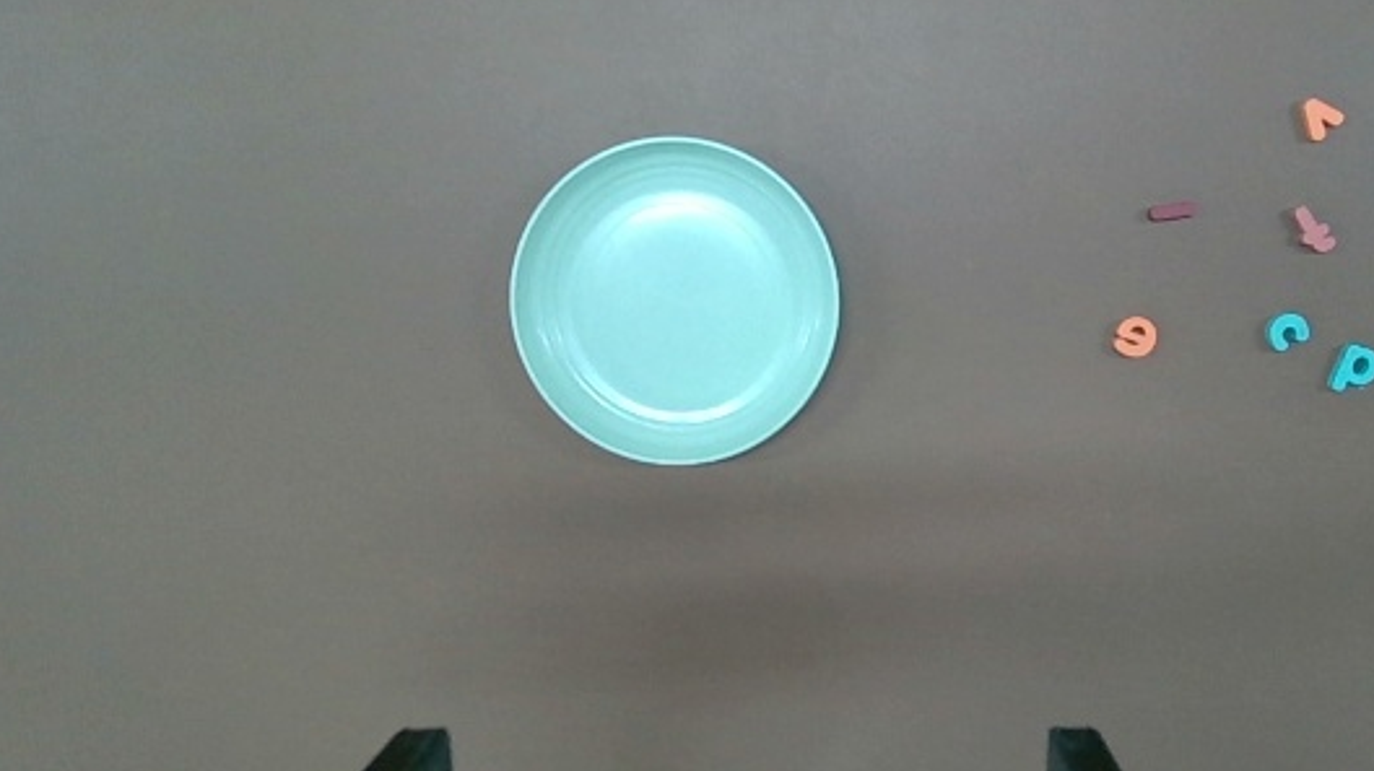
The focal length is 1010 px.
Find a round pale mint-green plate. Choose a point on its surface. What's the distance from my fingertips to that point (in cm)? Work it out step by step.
Where the fingertips would meet: at (752, 750), depth ≈ 16.4 cm
Round pale mint-green plate: at (671, 292), depth ≈ 62.1 cm
Forward = object depth - fingertip depth = 62.1 - 16.4 = 45.7 cm
Right of the fingertips ≈ -7.9 cm
Down from the fingertips ≈ -11.0 cm
Total distance = √(forward² + right² + down²) = √(45.7² + (-7.9)² + (-11.0)²) = 47.7 cm
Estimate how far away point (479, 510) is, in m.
0.645
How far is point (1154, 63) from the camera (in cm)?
61.3
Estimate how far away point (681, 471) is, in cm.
64.4
